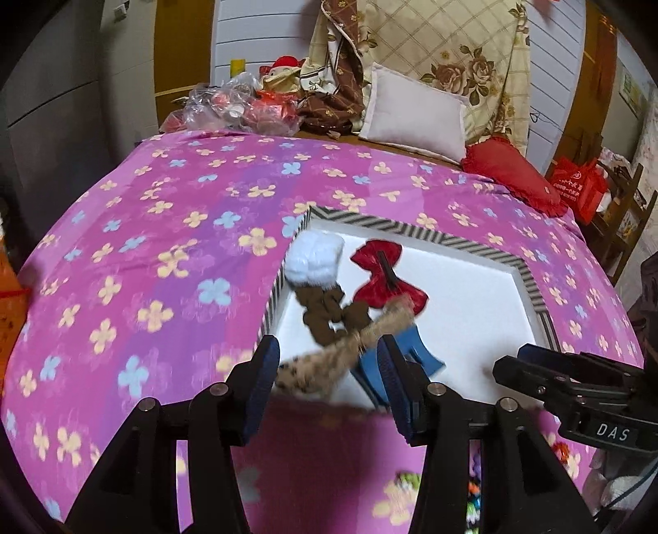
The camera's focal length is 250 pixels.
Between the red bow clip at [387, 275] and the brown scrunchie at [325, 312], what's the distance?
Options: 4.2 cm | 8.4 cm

8.4 cm

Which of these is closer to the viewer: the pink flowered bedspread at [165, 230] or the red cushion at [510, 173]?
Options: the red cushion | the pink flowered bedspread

the pink flowered bedspread

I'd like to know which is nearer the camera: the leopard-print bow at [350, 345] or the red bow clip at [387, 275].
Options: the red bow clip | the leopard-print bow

the leopard-print bow

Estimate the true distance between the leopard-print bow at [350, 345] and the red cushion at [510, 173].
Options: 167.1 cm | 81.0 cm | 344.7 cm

81.0 cm

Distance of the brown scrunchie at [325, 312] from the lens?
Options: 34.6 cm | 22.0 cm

22.0 cm

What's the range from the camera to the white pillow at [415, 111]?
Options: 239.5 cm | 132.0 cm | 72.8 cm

72.8 cm

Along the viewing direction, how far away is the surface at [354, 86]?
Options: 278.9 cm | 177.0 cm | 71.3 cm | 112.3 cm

71.3 cm

